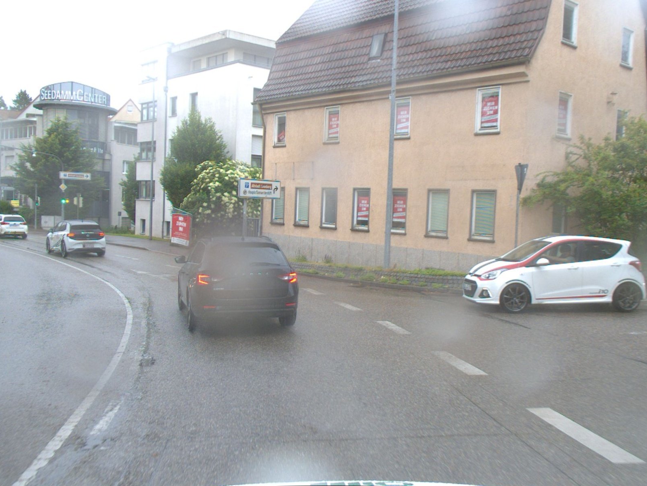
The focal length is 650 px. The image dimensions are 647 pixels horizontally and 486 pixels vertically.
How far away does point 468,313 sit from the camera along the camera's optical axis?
12.8m

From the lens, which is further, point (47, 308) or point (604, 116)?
point (604, 116)

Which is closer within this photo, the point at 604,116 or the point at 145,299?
the point at 145,299

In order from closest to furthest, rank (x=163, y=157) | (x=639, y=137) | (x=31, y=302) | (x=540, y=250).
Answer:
1. (x=540, y=250)
2. (x=31, y=302)
3. (x=639, y=137)
4. (x=163, y=157)

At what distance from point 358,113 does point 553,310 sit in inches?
510

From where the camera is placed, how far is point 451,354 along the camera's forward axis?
856cm

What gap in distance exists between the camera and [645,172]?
21374mm

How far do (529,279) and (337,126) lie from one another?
544 inches

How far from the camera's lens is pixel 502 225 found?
19755 millimetres

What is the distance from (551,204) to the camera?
20.1 metres

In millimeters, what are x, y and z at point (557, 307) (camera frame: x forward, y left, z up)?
(13935, -5014, -1306)

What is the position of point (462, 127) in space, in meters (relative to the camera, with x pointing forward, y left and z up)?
(20.85, -4.47, 3.50)

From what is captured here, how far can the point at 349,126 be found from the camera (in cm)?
2479

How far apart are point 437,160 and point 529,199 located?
3613mm

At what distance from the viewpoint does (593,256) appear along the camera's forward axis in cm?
1442

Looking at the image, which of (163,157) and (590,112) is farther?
(163,157)

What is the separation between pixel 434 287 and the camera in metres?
17.0

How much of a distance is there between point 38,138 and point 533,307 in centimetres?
7229

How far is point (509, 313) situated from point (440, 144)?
973 cm

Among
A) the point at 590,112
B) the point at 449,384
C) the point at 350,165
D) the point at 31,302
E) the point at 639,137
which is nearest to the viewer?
the point at 449,384

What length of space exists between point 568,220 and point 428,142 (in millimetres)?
5117

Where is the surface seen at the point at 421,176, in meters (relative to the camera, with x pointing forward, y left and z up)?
(22.19, -3.35, 2.16)

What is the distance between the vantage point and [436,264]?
21721mm
